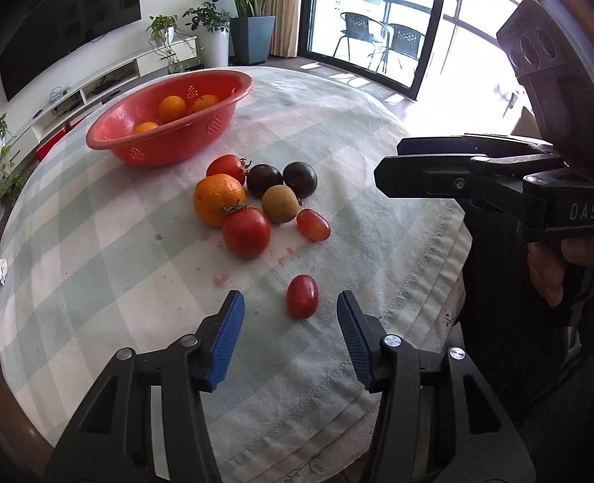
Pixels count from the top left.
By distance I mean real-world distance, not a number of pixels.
The estimated distance from the spot at pixel column 356, row 137 to the spot at pixel column 278, row 48 is 112.3 in.
distance from the spot at pixel column 162, row 317 to the spot at pixel column 244, row 102 is roughly 11.8 in
The spot at pixel column 297, row 333 and the spot at pixel column 293, row 227 sit about 3.4 in from each other.
The distance from the camera to the spot at pixel column 342, row 289 is 6.0 in.
Checking the spot at pixel column 297, row 333 against the spot at pixel column 293, row 227, the farther from the camera turns out to be the spot at pixel column 293, row 227.
The camera sees the spot at pixel column 356, row 137 at a depth of 10.1 in.
